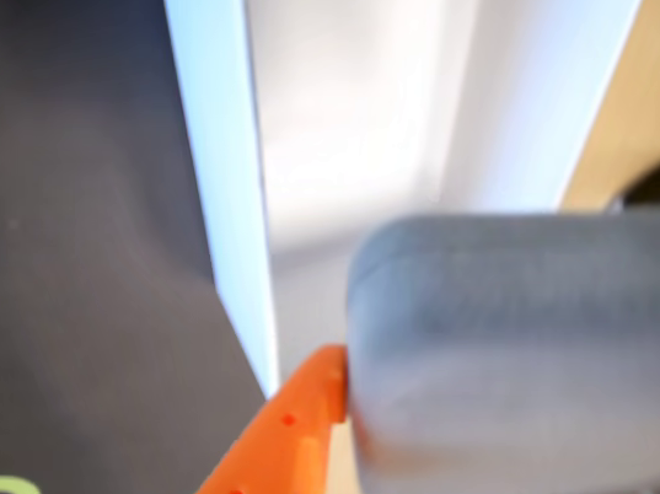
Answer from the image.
closer to camera: the surface at 121,160 or the surface at 80,337?
The surface at 121,160 is closest.

distance from camera to the surface at 360,181?
The depth is 219 mm.

Quick one: depth of the surface at 69,472?
Looks like 254 mm.

Measure how far the surface at 69,472 and the surface at 273,205 are from each other.
Around 277 mm, point to point.

Need to know the nearer one: the surface at 37,162 or the surface at 273,205.
Looks like the surface at 37,162.

Does the surface at 311,46 lie beyond 72 mm of the camera? Return a boolean.
true

Roughly how far is the surface at 360,181 from the surface at 311,46 in the actual scene?
It's about 90 mm.

